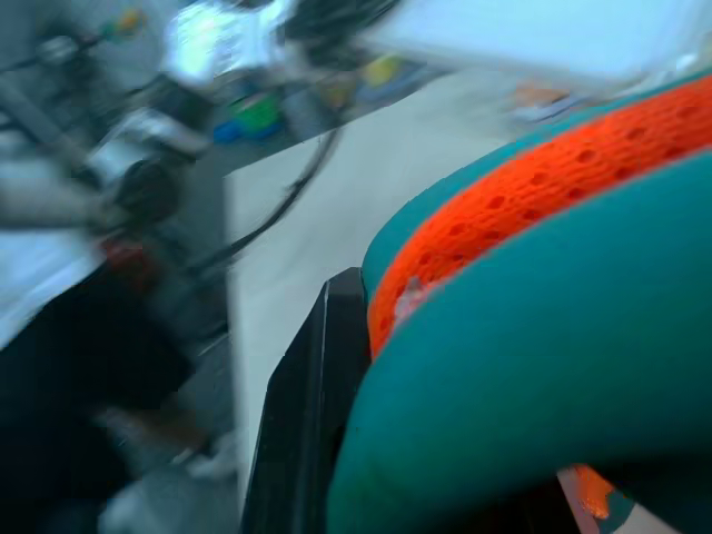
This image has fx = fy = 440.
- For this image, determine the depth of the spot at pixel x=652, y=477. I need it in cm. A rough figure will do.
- About 6 centimetres.
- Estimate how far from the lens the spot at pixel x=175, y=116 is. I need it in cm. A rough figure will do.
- About 34 centimetres.
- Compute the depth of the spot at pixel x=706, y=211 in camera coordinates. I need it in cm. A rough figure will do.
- About 5 centimetres.
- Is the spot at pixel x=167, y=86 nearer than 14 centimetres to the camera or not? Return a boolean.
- False
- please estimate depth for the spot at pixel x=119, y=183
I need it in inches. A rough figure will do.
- About 13 inches.
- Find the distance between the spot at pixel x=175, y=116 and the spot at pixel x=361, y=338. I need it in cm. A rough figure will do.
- About 34 centimetres.
